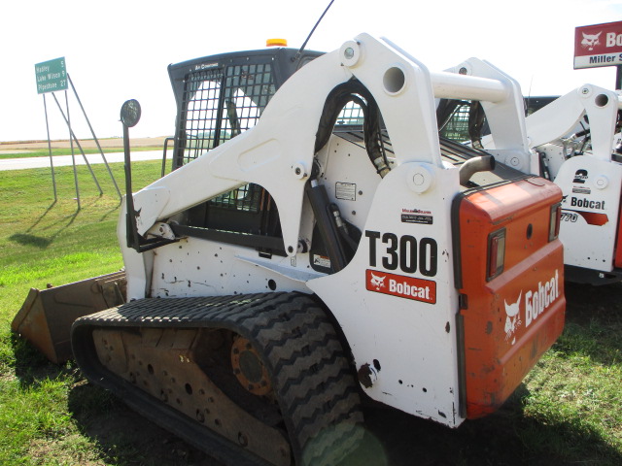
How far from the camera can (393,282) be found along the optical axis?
8.25 feet

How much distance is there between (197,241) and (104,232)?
9.33 metres

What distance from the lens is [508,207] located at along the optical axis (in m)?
2.55

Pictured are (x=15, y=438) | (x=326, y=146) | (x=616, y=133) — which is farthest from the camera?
(x=616, y=133)

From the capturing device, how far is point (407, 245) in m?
2.43

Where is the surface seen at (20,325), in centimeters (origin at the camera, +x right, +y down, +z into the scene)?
(-253, 81, 481)

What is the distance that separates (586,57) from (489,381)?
663 inches

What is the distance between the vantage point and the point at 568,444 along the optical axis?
3129 mm

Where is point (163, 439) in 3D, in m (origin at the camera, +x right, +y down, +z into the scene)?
(-0.92, 1.29, 3.44)

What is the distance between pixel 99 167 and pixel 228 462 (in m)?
23.9

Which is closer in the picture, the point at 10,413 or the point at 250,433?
the point at 250,433

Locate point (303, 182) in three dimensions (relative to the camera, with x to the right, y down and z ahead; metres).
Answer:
(-0.04, -0.26, 2.83)

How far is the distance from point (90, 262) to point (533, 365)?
7.58 m

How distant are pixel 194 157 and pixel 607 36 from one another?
16156 millimetres

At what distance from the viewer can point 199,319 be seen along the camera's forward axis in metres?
2.95

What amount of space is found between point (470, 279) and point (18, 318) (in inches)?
162

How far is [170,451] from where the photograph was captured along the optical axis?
3.29 metres

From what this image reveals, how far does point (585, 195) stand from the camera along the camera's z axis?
549 centimetres

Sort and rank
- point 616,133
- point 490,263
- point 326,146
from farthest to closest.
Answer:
point 616,133, point 326,146, point 490,263

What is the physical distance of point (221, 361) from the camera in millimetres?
3215

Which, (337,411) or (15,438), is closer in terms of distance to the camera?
(337,411)

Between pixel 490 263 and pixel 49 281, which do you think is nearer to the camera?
pixel 490 263

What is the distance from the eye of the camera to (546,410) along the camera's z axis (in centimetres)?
348
